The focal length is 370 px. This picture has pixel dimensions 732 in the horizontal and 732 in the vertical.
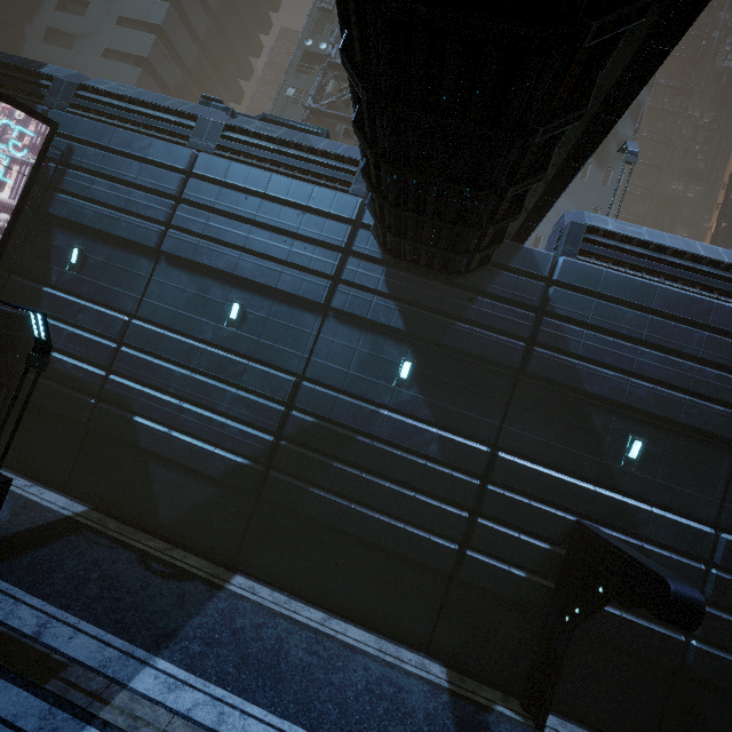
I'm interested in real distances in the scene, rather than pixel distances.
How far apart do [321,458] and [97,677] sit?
243 inches

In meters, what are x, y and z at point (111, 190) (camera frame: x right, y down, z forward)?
(-8.57, -5.91, 12.32)

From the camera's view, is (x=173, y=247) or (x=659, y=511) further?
(x=173, y=247)

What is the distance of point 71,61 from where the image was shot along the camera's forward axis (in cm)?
3030

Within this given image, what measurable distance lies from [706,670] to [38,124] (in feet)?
85.7

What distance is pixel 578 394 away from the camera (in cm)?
1041

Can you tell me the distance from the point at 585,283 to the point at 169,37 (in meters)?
39.7

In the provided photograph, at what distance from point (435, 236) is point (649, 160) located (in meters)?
60.5

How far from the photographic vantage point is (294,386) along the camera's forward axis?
11062 mm

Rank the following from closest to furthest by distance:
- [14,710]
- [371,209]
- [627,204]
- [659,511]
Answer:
[14,710], [371,209], [659,511], [627,204]

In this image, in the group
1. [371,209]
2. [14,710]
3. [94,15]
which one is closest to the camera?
[14,710]

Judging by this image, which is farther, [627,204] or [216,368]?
[627,204]

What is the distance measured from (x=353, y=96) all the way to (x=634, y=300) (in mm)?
9096

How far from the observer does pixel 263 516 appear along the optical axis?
10.9 m

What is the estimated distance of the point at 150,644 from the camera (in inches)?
291

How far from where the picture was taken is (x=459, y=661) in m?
9.98

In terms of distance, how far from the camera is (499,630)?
9969mm

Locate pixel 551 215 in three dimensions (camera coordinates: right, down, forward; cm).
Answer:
(1276, -1032, 2512)

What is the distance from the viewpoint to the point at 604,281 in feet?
34.3

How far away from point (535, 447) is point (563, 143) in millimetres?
7460

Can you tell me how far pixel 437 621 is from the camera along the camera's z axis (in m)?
10.2

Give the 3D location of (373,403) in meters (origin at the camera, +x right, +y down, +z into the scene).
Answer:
(0.23, 1.13, 11.16)
